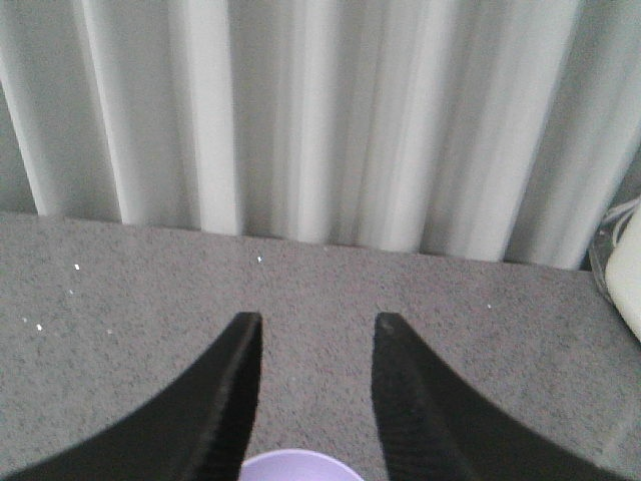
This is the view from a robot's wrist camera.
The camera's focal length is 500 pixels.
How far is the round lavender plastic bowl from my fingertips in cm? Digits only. 29.4
